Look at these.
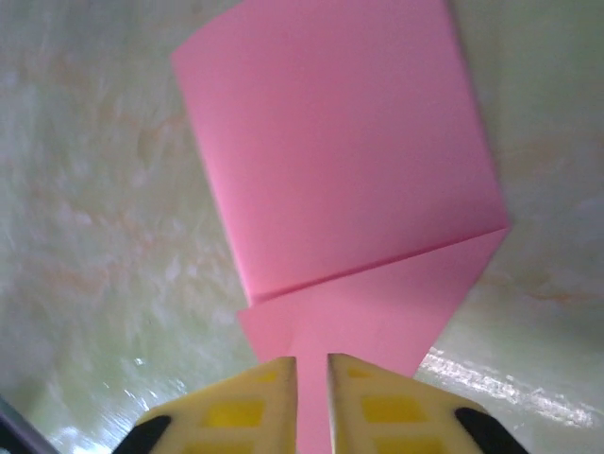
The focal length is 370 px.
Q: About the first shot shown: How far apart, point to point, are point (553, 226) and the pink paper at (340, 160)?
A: about 0.071 meters
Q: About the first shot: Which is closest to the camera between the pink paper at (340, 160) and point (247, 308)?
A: the pink paper at (340, 160)
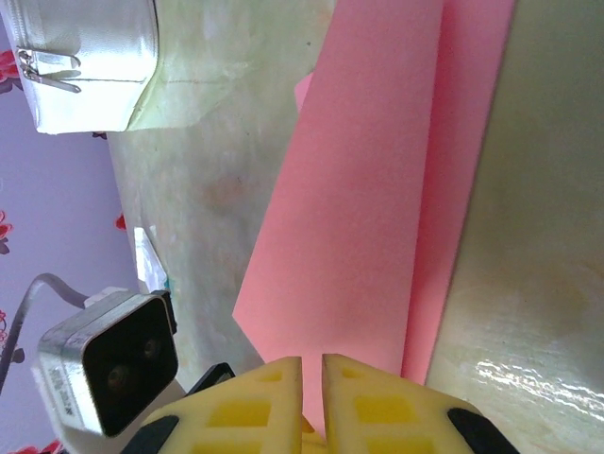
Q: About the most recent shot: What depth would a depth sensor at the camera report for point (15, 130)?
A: about 0.602 meters
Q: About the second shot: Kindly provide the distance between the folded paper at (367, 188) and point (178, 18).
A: about 0.206 meters
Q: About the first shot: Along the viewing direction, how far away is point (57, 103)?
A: about 0.229 meters
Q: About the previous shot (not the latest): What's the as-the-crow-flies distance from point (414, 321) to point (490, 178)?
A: about 0.054 meters
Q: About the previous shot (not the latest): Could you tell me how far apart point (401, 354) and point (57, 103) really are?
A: about 0.246 meters
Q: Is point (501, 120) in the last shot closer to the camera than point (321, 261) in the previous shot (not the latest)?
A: yes
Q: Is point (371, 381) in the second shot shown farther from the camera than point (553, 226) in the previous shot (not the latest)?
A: no
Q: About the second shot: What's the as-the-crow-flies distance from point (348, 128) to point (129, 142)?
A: about 0.417 meters
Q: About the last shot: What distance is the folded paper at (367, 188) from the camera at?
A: about 0.116 meters
